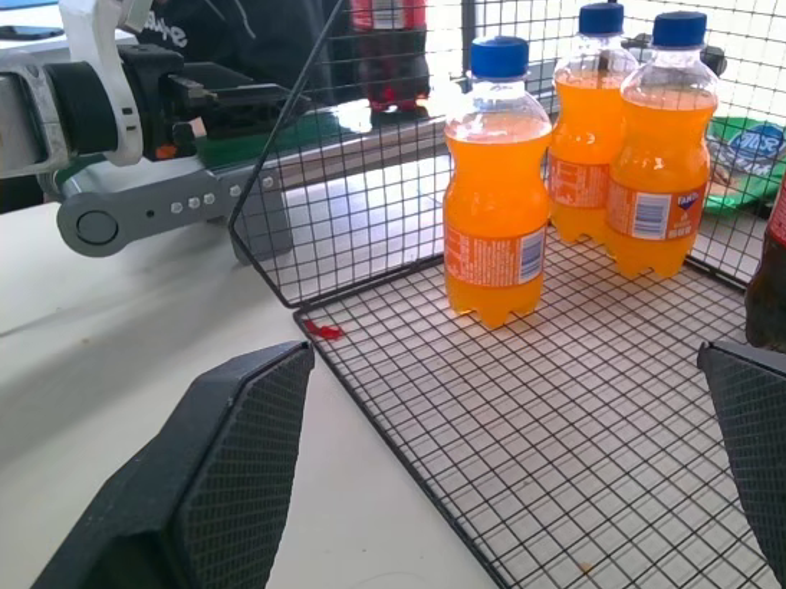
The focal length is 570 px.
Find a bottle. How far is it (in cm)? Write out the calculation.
Location: (496, 200)
Opposite edges: (494, 326), (500, 36)
Size in pixels = sqrt((500 - 494)**2 + (326 - 36)**2) = 290 px
Real size ~ 16.1 cm
Distance = focal length * real size / size in pixels = 570 * 16.1 / 290 = 31.6 cm
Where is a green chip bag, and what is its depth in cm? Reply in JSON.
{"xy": [752, 151], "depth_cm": 54.2}
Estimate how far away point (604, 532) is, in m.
0.24
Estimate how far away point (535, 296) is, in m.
0.36
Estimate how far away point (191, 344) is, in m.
0.36
